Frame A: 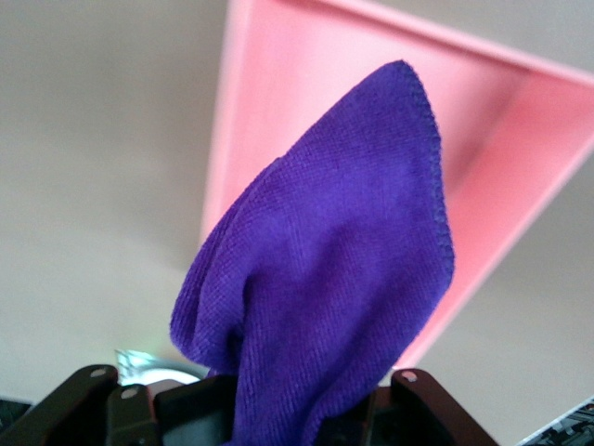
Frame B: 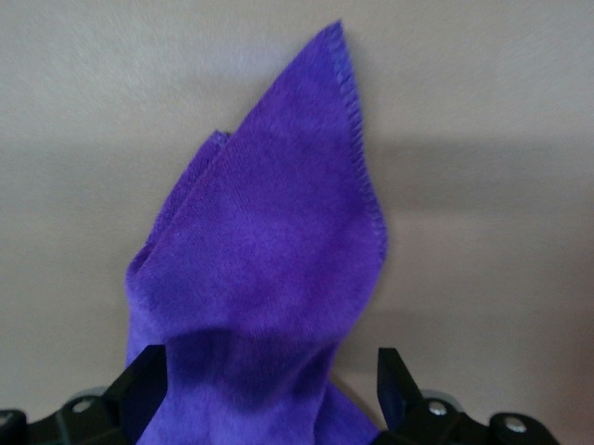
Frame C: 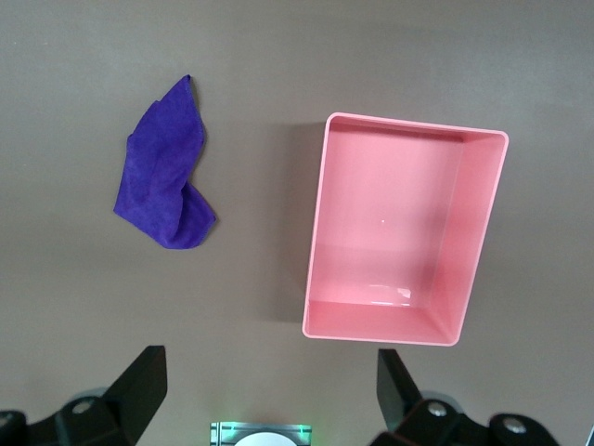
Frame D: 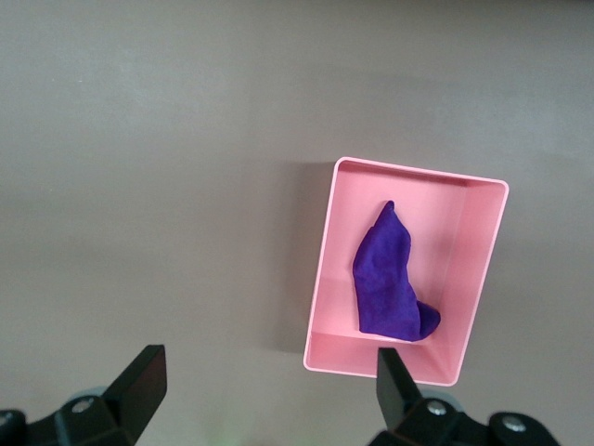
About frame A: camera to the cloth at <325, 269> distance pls 9.8 cm
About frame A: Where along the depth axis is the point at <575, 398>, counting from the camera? 58.5 cm
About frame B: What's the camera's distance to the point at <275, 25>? 13.8 cm
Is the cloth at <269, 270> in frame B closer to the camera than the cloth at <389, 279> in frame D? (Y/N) Y
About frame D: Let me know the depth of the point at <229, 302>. 62.6 cm
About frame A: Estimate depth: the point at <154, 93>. 33.6 cm
